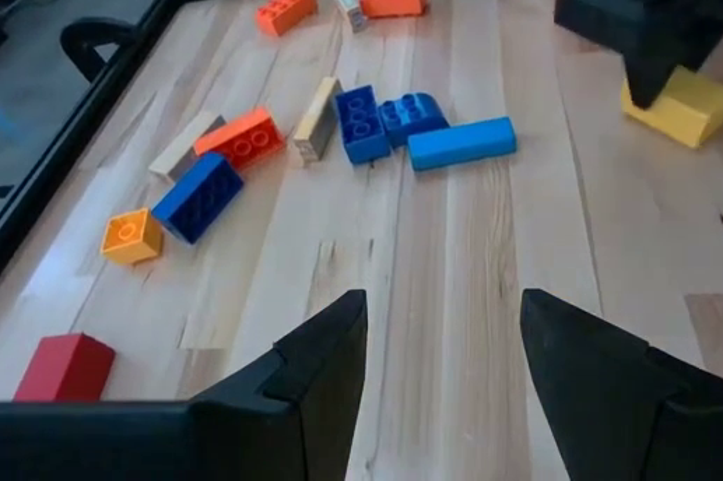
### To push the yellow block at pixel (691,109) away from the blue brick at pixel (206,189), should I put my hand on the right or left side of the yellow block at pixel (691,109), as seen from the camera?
left

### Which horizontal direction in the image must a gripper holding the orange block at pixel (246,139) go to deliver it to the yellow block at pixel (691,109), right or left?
right

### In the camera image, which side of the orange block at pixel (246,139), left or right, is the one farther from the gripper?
left

